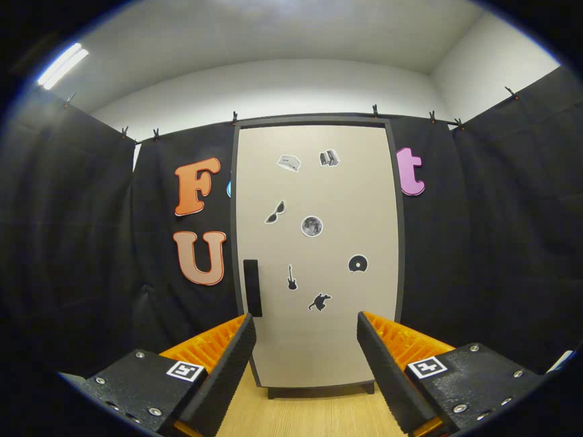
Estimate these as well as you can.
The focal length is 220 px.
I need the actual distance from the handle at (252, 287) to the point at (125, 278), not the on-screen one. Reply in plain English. Around 86.9 cm, point to point.
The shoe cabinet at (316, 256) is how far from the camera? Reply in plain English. Depth: 45.1 cm.
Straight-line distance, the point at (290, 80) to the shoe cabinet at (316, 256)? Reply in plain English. roughly 159.6 cm
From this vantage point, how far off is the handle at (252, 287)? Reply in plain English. Approximately 44.3 cm.
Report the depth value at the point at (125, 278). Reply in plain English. 83.8 cm or so.
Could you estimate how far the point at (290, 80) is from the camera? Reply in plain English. That's 137.3 cm.
